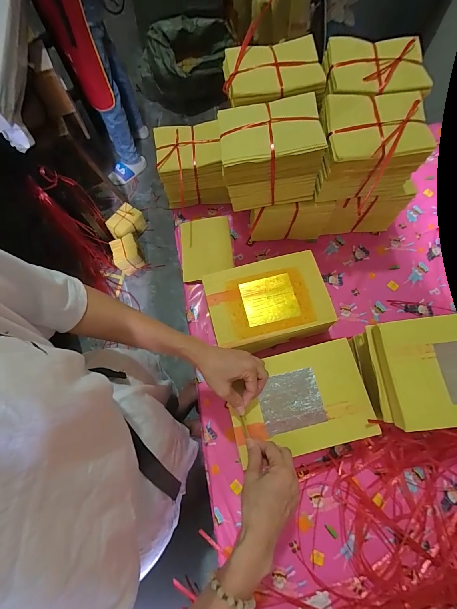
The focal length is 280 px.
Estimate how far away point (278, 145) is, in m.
0.449
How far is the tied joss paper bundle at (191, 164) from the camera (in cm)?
66.3
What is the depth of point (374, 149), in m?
0.452
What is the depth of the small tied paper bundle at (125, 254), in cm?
145.6
